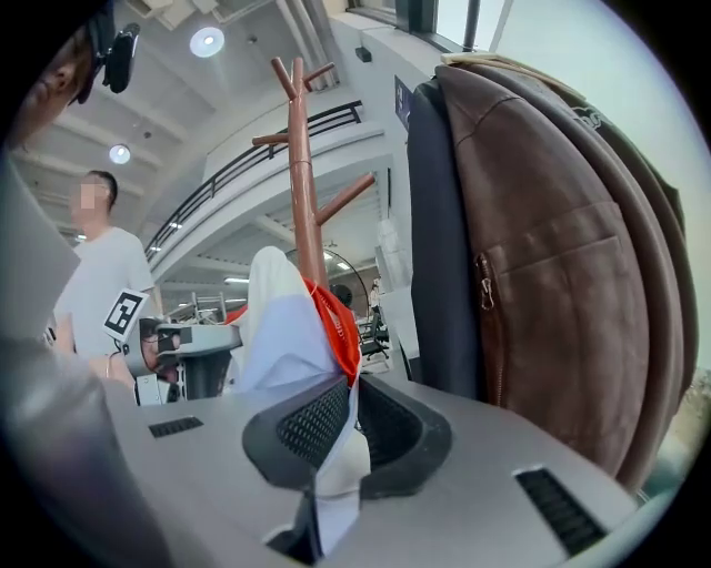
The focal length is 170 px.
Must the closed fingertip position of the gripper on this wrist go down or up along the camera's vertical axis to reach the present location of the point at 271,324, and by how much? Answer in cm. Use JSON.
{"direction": "up", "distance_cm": 2.8}

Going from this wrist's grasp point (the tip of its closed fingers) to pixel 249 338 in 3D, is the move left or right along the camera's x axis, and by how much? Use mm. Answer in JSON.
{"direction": "left", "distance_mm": 68}

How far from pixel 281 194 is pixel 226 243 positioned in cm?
213.5

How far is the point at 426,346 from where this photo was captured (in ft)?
0.560

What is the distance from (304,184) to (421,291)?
0.635 feet

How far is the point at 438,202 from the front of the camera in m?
0.159

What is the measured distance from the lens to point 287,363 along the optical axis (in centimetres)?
10.6

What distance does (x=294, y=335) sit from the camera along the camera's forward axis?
10.7 cm

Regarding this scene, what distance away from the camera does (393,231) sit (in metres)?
1.535

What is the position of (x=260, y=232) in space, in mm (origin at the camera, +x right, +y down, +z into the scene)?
(-1819, -1062, 2898)

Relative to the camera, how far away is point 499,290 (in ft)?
0.371

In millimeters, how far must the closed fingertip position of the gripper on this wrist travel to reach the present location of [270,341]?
53

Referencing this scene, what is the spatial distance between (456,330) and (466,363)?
3.4cm

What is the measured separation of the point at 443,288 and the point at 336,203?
155 mm

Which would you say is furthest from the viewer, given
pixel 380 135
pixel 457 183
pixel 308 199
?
pixel 380 135

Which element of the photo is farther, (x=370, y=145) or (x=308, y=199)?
(x=370, y=145)

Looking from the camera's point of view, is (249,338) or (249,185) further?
(249,185)

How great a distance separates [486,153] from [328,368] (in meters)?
0.232

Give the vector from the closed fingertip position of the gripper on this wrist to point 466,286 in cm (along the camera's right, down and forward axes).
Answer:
(10.9, -5.4, 3.2)

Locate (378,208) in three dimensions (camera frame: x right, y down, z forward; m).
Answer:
(0.455, -1.573, 3.116)

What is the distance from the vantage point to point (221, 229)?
1.900 m

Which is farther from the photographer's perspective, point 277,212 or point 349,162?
point 277,212

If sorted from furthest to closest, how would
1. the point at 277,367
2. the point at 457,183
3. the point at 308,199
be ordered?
the point at 308,199 → the point at 457,183 → the point at 277,367

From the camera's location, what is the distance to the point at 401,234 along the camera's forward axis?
1514 millimetres

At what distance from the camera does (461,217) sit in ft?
0.468

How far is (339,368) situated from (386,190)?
2.697 meters

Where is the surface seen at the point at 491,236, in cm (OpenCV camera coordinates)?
(11.7, -4.4, 11.8)
